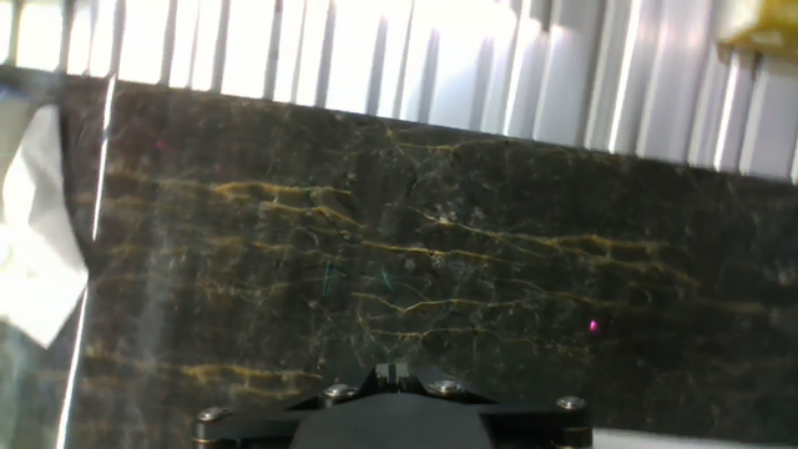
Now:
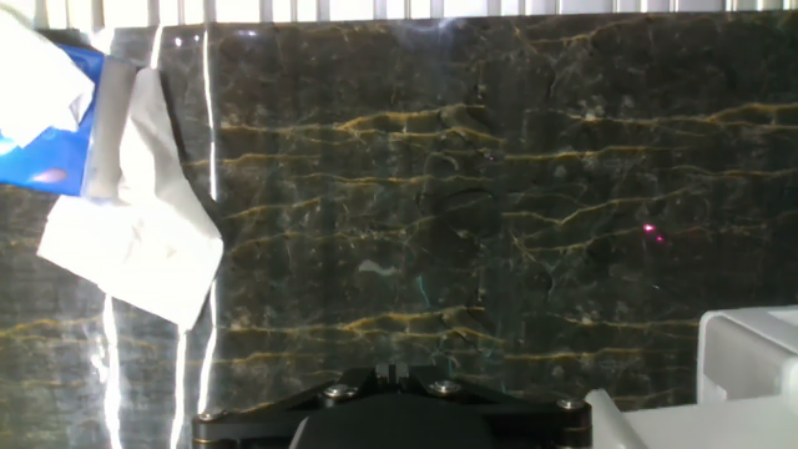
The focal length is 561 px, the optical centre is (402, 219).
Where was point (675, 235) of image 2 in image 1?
[503, 342]
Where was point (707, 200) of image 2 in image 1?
[537, 315]
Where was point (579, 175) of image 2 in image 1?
[426, 270]
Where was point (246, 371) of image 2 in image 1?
[93, 392]
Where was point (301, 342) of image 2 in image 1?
[147, 376]
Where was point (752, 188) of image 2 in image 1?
[580, 312]
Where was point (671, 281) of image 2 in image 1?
[494, 382]
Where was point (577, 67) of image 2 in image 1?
[438, 174]
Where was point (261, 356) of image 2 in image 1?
[108, 382]
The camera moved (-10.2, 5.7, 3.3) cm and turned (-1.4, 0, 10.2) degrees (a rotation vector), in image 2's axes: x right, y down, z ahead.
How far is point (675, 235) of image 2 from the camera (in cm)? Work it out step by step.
In image 1: (503, 342)
Lens distortion: small
Corrected for the turn = (503, 342) rotated by (1.4, 0, -10.2) degrees = (521, 308)
Disparity in x = 521 - 675 = -154 px
Pixels from centre = 521 - 402 = 119 px
Depth = (focal length · move right - pixels from centre · move ahead) / disparity = (561 · (-10.2) - 119 · 3.3) / (-154) = (-5722.2 - 392.7) / (-154) = -6114.9 / (-154) = 39.7 cm
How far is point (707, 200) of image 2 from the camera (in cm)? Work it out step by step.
In image 1: (537, 315)
Lens distortion: small
Corrected for the turn = (537, 315) rotated by (1.4, 0, -10.2) degrees = (550, 276)
Disparity in x = 550 - 707 = -157 px
Pixels from centre = 550 - 402 = 148 px
Depth = (focal length · move right - pixels from centre · move ahead) / disparity = (561 · (-10.2) - 148 · 3.3) / (-157) = (-5722.2 - 488.4) / (-157) = -6210.6 / (-157) = 39.6 cm
